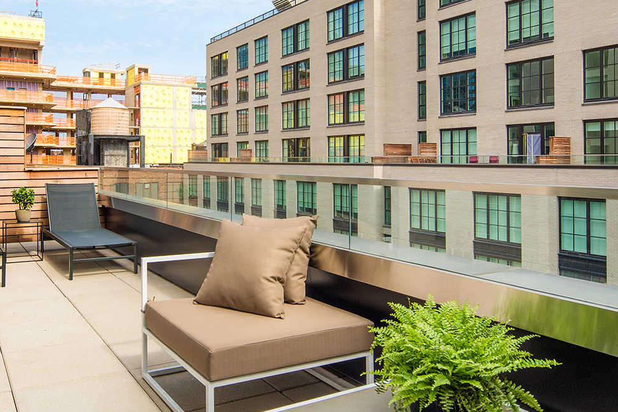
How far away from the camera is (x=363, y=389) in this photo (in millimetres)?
2277

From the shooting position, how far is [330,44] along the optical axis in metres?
26.5

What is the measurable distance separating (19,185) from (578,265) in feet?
24.3

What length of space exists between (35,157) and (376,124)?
25.2 m

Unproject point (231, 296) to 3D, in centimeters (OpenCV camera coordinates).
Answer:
(-42, 47, 288)

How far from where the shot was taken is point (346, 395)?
7.26 ft

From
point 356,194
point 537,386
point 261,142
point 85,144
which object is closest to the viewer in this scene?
point 537,386

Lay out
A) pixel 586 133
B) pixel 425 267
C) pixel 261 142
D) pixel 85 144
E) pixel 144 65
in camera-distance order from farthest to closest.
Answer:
pixel 144 65 > pixel 261 142 > pixel 586 133 > pixel 85 144 > pixel 425 267

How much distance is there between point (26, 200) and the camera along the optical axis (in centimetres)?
726

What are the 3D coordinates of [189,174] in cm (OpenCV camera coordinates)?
(-123, -32, 546)

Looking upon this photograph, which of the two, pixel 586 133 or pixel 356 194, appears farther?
pixel 586 133

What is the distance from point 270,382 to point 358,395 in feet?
3.54

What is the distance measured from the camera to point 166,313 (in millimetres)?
2866

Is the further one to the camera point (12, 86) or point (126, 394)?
point (12, 86)

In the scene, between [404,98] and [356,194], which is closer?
[356,194]

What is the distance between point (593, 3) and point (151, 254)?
656 inches

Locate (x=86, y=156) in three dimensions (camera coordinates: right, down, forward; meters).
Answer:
(-5.75, -1.27, 13.38)

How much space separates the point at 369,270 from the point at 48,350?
222 cm

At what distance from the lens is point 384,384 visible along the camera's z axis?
1901 mm

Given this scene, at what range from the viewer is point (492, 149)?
20095mm

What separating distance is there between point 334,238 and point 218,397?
1096 mm

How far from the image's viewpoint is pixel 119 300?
4850 mm

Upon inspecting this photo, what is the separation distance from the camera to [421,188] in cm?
295
